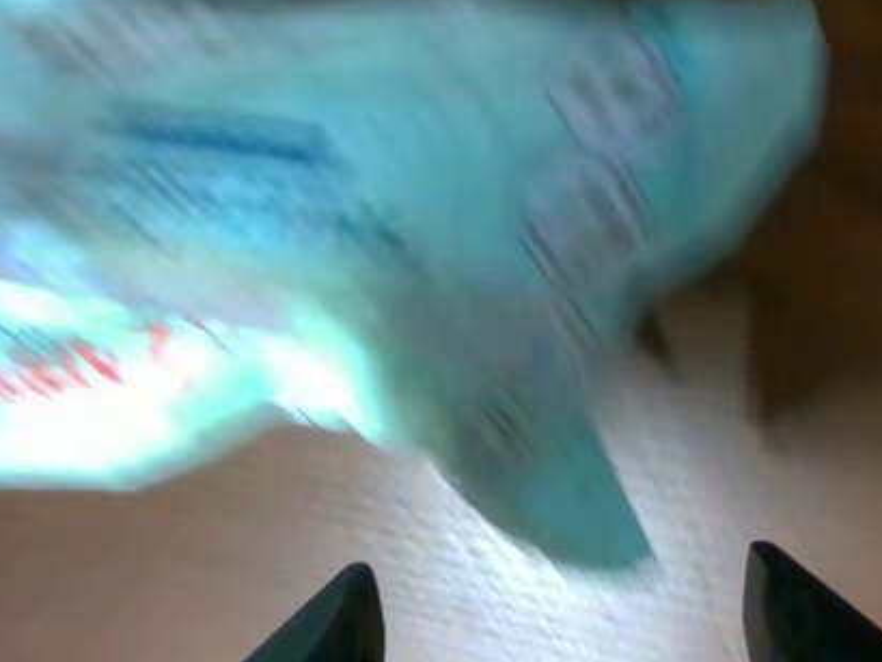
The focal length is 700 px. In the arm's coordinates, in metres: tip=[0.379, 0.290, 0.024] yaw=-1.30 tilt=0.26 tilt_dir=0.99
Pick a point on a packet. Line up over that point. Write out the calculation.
Packet: pixel (404, 175)
Going straight down, the gripper lands at: (575, 511)
Offset right in the picture ≈ -0.016 m
Offset up in the picture ≈ 0.057 m
Picture right, in the arm's axes = (cos(yaw), sin(yaw)) = (cos(-1.30), sin(-1.30)) = (0.267, -0.964)
Picture up, in the arm's axes = (-sin(yaw), cos(yaw)) = (0.964, 0.267)
Move = offset right * picture right + offset up * picture up = -0.016 * (0.267, -0.964) + 0.057 * (0.964, 0.267) = (0.051, 0.031) m
Goal = tip + move = (0.379, 0.290) + (0.051, 0.031) = (0.430, 0.321) m
Distance to move = sqrt(0.051^2 + 0.031^2) = 0.060 m
Already lined up (within 0.02 m)? 0.060 >= 0.02, so no
